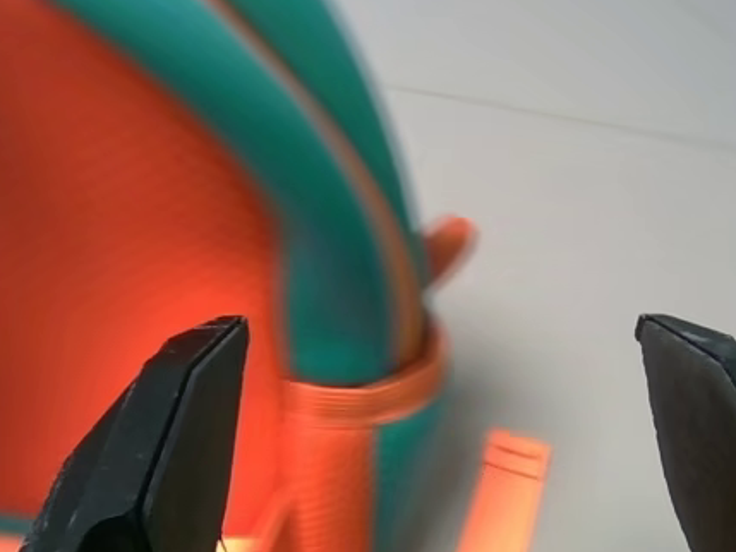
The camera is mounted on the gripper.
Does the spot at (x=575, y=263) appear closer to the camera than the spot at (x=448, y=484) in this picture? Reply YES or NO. NO
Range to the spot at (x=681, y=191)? It's 42.7 cm away.
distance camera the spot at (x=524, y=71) Looks like 53.6 cm.
